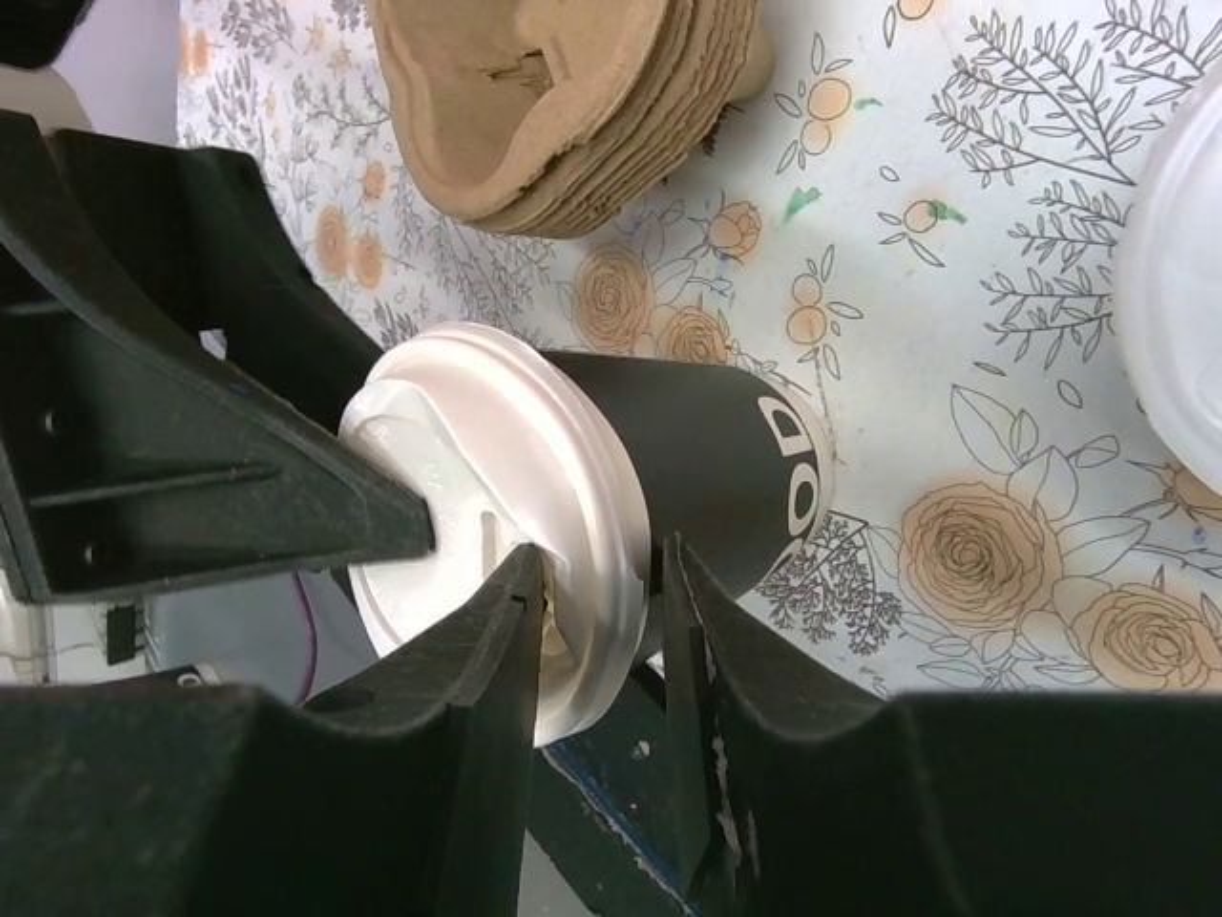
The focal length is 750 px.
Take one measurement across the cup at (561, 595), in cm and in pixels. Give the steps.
Actual size ≈ 8.6 cm
Opposite edges: (537, 744), (602, 355)
Size in the image = √((602 − 537)² + (744 − 355)²) = 394 px
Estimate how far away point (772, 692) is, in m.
0.076
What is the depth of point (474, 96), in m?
0.214
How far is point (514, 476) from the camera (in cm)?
13.5
